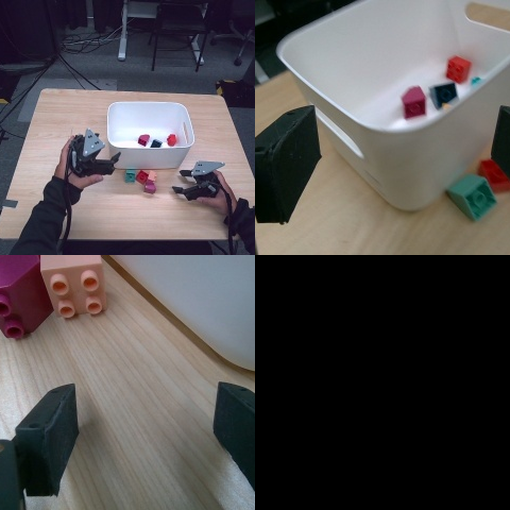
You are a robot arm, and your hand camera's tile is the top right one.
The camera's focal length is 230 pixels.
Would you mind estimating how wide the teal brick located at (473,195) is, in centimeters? 4.0 centimeters
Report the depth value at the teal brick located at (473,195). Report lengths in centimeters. 22.8 centimeters
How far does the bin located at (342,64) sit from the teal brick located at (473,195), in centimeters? 20.9 centimeters
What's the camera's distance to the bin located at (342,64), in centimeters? 28.2 centimeters
